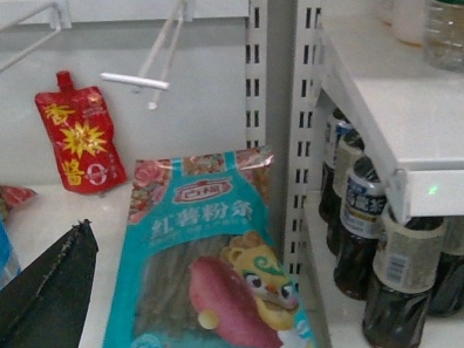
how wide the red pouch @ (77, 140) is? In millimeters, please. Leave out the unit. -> 89
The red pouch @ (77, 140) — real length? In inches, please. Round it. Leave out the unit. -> 7
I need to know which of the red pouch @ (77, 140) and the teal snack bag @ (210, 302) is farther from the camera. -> red pouch
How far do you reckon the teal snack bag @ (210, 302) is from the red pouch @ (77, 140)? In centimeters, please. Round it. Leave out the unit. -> 32
